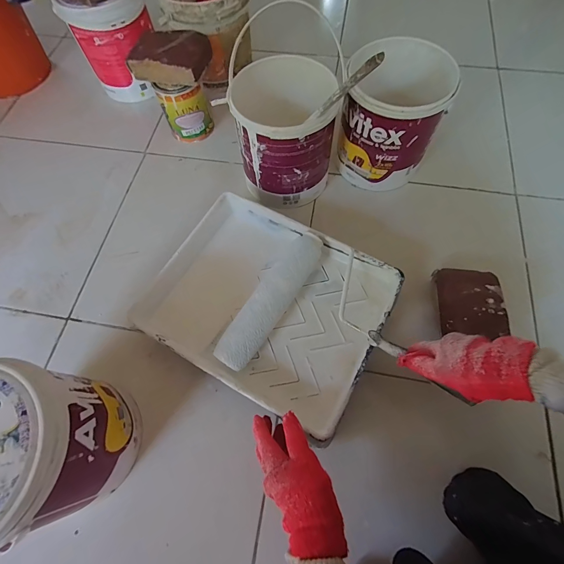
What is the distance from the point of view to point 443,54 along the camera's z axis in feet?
1.715

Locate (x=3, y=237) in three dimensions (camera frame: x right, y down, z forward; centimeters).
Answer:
(-56.6, -9.1, 63.8)

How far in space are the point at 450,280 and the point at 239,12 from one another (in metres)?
0.695

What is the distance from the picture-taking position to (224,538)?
19.22 inches

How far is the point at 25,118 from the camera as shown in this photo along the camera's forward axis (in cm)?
79.1

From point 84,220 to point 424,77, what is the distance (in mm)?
712

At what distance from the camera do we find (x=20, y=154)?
727 mm

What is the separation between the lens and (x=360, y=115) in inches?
20.64

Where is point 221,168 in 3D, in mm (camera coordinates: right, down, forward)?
(-136, -255, 703)

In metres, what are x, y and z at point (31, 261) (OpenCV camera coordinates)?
(-0.488, -0.040, 0.610)

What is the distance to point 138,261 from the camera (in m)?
0.616

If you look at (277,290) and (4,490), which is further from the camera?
(277,290)

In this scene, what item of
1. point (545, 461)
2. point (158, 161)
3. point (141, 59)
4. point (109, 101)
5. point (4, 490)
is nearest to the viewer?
point (4, 490)

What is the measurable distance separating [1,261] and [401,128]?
2.574 feet

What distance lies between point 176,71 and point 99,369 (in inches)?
21.42

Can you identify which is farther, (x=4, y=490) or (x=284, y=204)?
(x=284, y=204)

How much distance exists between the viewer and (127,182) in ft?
2.247

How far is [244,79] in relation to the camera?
20.86 inches

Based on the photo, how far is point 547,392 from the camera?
310mm

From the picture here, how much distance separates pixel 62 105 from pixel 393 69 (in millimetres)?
816

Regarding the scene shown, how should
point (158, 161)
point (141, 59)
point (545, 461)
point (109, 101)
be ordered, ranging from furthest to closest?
point (109, 101) > point (158, 161) > point (141, 59) > point (545, 461)

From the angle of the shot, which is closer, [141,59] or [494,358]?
[494,358]

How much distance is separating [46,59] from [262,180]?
2.488ft
